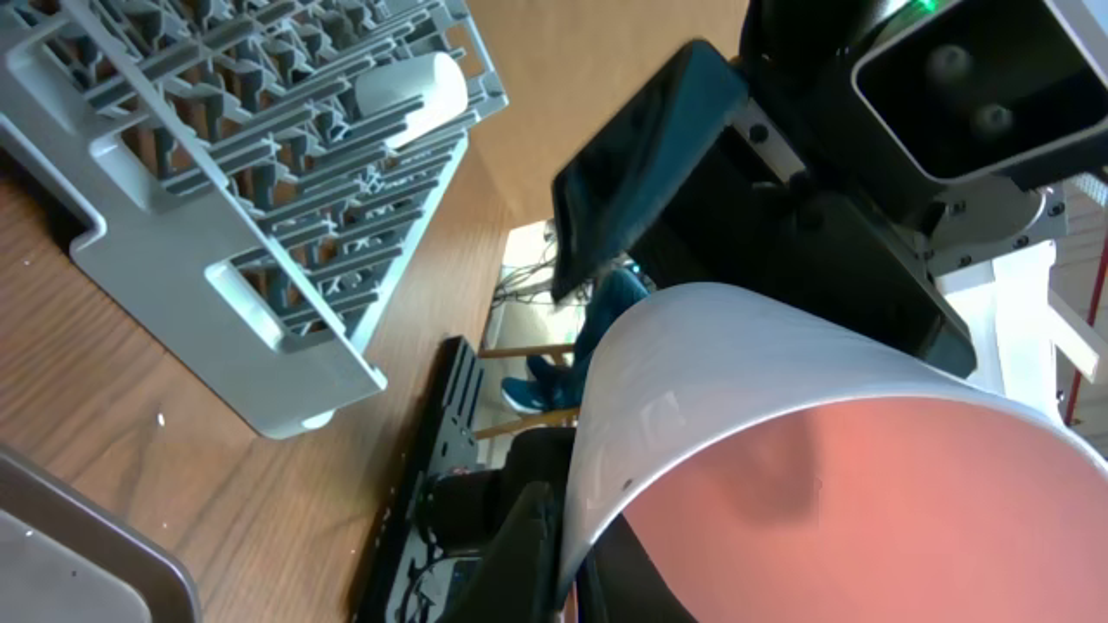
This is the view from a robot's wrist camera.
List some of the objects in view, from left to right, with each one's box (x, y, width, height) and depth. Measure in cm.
gray dish rack: [0, 0, 507, 438], 26.4 cm
gray metal tray: [0, 445, 201, 178], 24.8 cm
white cylindrical object: [355, 52, 112, 97], 50.6 cm

